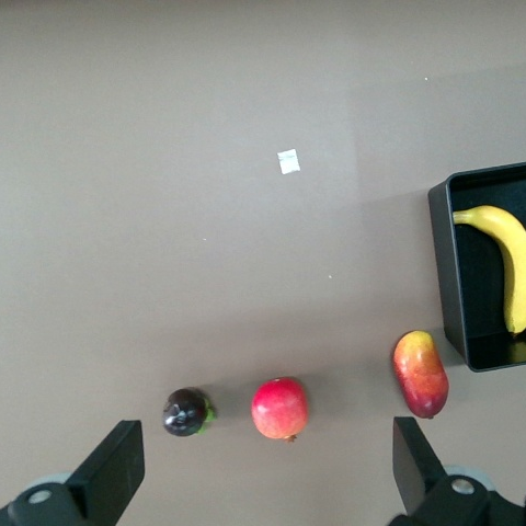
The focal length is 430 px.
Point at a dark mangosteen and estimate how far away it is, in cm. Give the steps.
Location: (186, 413)
Edges: (162, 420), (210, 402)
Size in the image = sqrt((210 - 162)^2 + (420 - 402)^2) = 51 px
Real size ≈ 7.0 cm
Distance = focal length * real size / size in the image = 430 * 7.0 / 51 = 59.0 cm
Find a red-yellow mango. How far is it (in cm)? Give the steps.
Location: (421, 374)
Edges: (406, 334), (435, 415)
Size in the image = sqrt((435 - 406)^2 + (415 - 334)^2) = 86 px
Real size ≈ 11.2 cm
Distance = focal length * real size / size in the image = 430 * 11.2 / 86 = 56.0 cm
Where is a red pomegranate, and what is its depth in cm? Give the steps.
Location: (281, 408)
Edges: (279, 378), (279, 438)
Size in the image = 438 - 378 = 60 px
Real size ≈ 7.7 cm
Distance = focal length * real size / size in the image = 430 * 7.7 / 60 = 55.2 cm
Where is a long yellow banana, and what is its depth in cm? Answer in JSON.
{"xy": [512, 263], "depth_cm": 56.1}
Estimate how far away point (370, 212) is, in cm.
58.8
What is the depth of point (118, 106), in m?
0.57
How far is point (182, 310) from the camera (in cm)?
60.0
